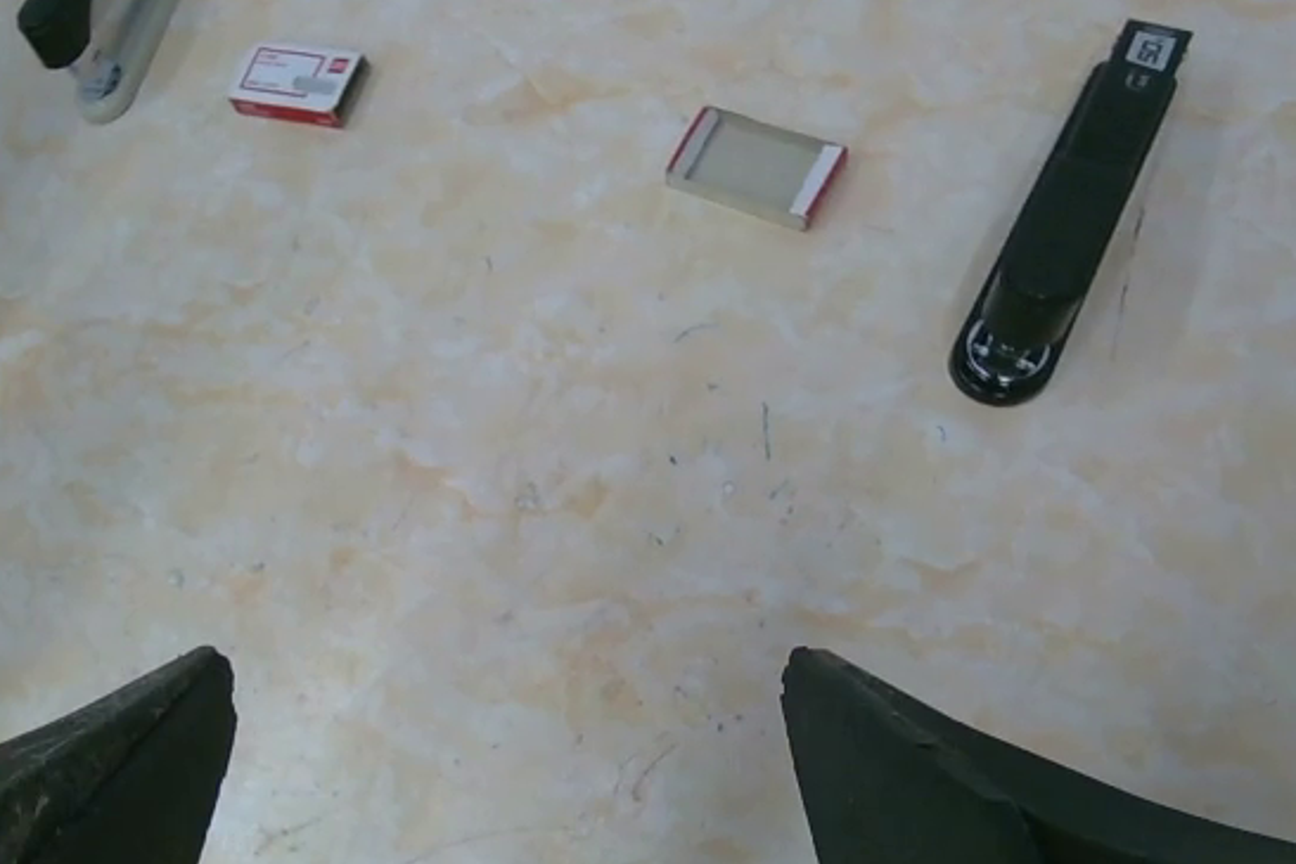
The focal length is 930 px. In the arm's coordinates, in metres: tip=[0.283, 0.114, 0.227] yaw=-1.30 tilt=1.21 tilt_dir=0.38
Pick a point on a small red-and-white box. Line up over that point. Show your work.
Small red-and-white box: at (287, 81)
Where the gripper would land: (667, 771)
Offset right in the picture ≈ -0.180 m
Offset up in the picture ≈ 0.348 m
Picture right, in the arm's axes = (cos(yaw), sin(yaw)) = (cos(-1.30), sin(-1.30)) = (0.267, -0.964)
Picture up, in the arm's axes = (-sin(yaw), cos(yaw)) = (0.964, 0.267)
Move = offset right × picture right + offset up × picture up = -0.180 × (0.267, -0.964) + 0.348 × (0.964, 0.267) = (0.287, 0.266) m
New position = tip + move = (0.283, 0.114) + (0.287, 0.266) = (0.570, 0.380) m
Distance to move = √(0.287² + 0.266²) = 0.391 m
Lined up before moving (within 0.02 m)? 0.391 ≥ 0.02, so no
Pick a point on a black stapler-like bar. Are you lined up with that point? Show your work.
Black stapler-like bar: at (1015, 332)
Where the gripper would land: (667, 771)
Offset right in the picture ≈ 0.130 m
Offset up in the picture ≈ 0.139 m
Picture right, in the arm's axes = (cos(yaw), sin(yaw)) = (cos(-1.30), sin(-1.30)) = (0.267, -0.964)
Picture up, in the arm's axes = (-sin(yaw), cos(yaw)) = (0.964, 0.267)
Move = offset right × picture right + offset up × picture up = 0.130 × (0.267, -0.964) + 0.139 × (0.964, 0.267) = (0.169, -0.088) m
New position = tip + move = (0.283, 0.114) + (0.169, -0.088) = (0.452, 0.026) m
Distance to move = √(0.169² + (-0.088)²) = 0.191 m
Lined up (within 0.02 m)? 0.191 ≥ 0.02, so no
